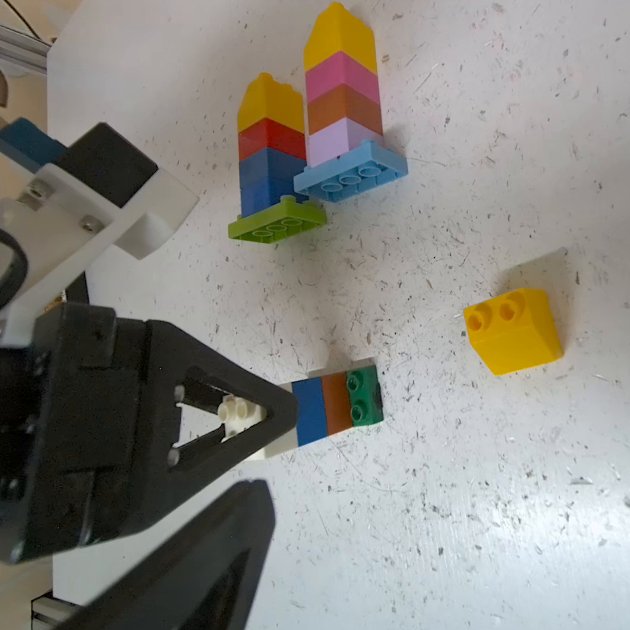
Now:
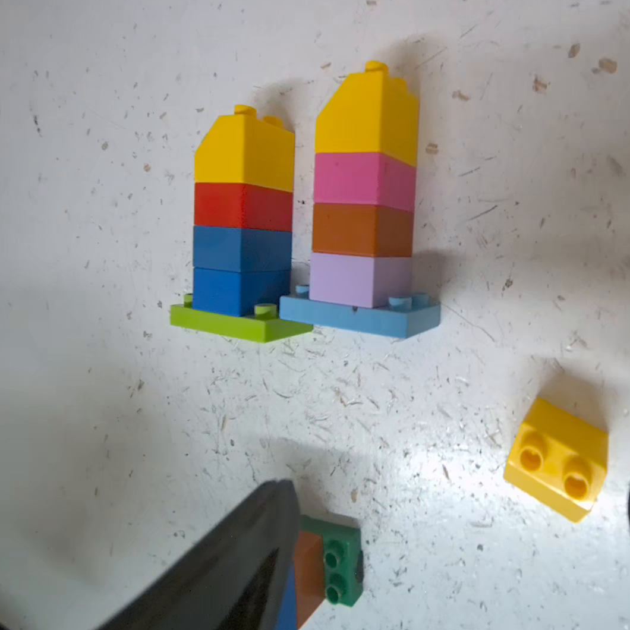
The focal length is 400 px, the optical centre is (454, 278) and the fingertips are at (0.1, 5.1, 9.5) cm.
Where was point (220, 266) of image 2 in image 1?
[255, 179]
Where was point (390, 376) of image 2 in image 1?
[381, 229]
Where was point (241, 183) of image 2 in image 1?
[264, 118]
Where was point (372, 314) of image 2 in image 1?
[350, 153]
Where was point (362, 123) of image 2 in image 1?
[330, 38]
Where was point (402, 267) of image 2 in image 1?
[373, 134]
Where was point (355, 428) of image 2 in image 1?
[363, 283]
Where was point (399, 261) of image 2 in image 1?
[371, 132]
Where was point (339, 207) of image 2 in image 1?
[322, 97]
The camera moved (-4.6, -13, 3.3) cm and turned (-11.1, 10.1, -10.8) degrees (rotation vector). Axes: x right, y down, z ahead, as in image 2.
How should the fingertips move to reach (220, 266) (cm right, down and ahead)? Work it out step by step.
Same point in image 1: (255, 179)
Lens distortion: small
Without the rotation = (255, 179) rotated by (11.1, -10.1, 10.8) degrees = (171, 22)
Shift in y = 22 - 266 = -244 px
Pixels from centre = 22 - 278 = -256 px
Depth = (focal length * move down - pixels from centre * move ahead) / shift = (400 * (-13) - (-256) * 3.3) / (-244) = (-5200 - (-844.8)) / (-244) = -4355.2 / (-244) = 17.8 cm
Right of the camera = (x - centre x) * depth / focal length = (220 - 454) * 17.8 / 400 = -10.4 cm
Down from the camera = (y - centre y) * depth / focal length = (266 - 278) * 17.8 / 400 = -0.5 cm
From the fingertips = (right, down, depth) - fingertips = (-10.4, -0.5, 17.8) - (0.1, 5.1, 9.5) = (-10.5, -5.6, 8.3) cm
If I closed now, would that point be between the fingertips? no
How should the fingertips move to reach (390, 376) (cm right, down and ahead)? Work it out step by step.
Same point in image 1: (381, 229)
Lens distortion: small
Without the rotation = (381, 229) rotated by (11.1, -10.1, 10.8) degrees = (319, 122)
Shift in y = 122 - 376 = -254 px
Pixels from centre = 122 - 278 = -156 px
Depth = (focal length * move down - pixels from centre * move ahead) / shift = (400 * (-13) - (-156) * 3.3) / (-254) = (-5200 - (-514.8)) / (-254) = -4685.2 / (-254) = 18.4 cm
Right of the camera ~ -3.0 cm
Down from the camera ~ 4.2 cm
From the fingertips = (right, down, depth) - fingertips = (-3.0, 4.2, 18.4) - (0.1, 5.1, 9.5) = (-3.1, -0.9, 8.9) cm
If I closed now, would that point be between the fingertips? no
